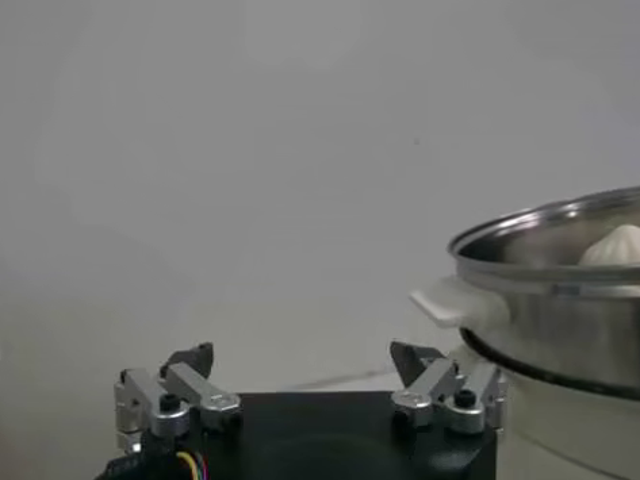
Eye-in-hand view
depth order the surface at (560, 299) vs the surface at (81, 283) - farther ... The surface at (81, 283).
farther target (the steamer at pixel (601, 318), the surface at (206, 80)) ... The surface at (206, 80).
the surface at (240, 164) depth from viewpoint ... 65 cm.
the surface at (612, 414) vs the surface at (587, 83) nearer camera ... The surface at (612, 414).
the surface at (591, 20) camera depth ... 64 cm.
